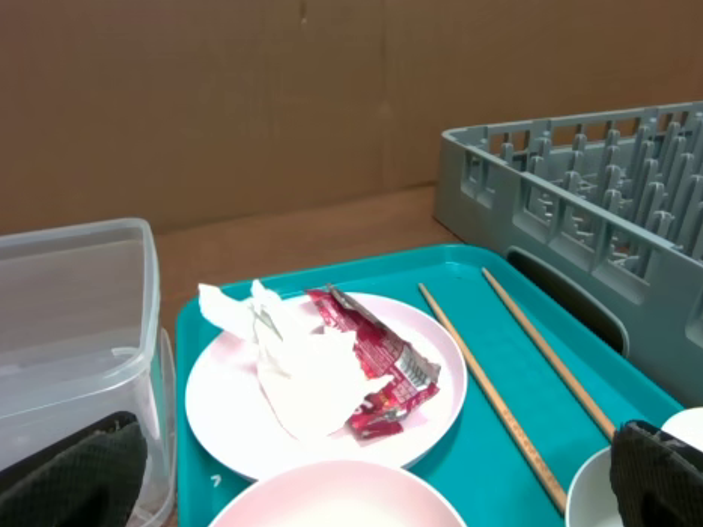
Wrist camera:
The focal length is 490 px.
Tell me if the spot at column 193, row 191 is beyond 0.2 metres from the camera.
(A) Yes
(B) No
(A) Yes
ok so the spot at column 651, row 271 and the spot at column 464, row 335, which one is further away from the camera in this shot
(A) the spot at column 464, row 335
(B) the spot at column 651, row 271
(A) the spot at column 464, row 335
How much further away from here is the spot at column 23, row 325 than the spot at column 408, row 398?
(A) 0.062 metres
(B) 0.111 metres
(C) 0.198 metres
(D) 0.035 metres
(A) 0.062 metres
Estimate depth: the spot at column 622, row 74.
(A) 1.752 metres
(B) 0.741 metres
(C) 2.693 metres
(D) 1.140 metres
(B) 0.741 metres
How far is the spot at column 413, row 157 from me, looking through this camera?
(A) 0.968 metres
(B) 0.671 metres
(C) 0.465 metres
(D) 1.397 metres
(B) 0.671 metres
